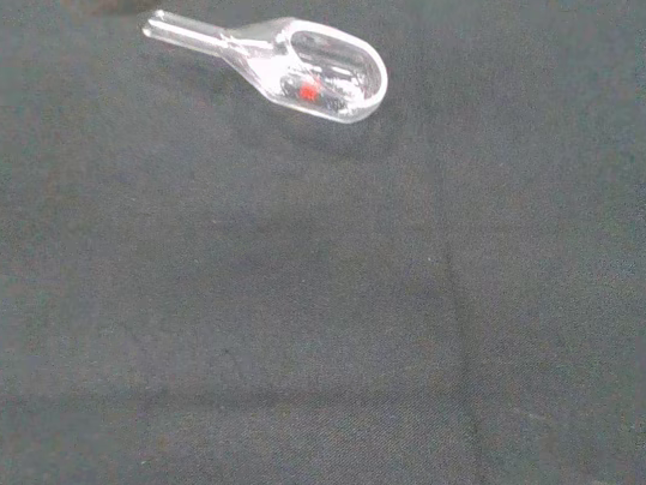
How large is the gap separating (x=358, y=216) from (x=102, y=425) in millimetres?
130

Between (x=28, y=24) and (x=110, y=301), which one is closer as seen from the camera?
(x=110, y=301)

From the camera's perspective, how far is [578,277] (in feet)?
1.021

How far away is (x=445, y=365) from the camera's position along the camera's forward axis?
28.8 centimetres

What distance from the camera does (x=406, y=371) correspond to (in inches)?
11.23

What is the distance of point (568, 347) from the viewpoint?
0.297 m

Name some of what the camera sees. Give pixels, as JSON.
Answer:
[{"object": "small clear glass scoop", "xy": [306, 66]}]

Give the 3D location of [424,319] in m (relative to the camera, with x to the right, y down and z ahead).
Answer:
(0.041, 0.031, 0.295)

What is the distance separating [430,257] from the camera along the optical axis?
1.009 ft

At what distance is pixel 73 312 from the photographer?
0.920 ft

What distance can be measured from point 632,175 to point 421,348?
5.29 inches

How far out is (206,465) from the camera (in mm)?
262

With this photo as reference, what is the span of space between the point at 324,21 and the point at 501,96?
0.305 ft

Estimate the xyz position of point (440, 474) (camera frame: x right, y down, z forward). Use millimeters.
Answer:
(43, 85, 270)

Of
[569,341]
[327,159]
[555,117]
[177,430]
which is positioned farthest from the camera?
[555,117]

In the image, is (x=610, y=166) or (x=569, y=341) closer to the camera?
(x=569, y=341)

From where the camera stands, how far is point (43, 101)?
0.319m

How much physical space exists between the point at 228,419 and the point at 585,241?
0.170 metres
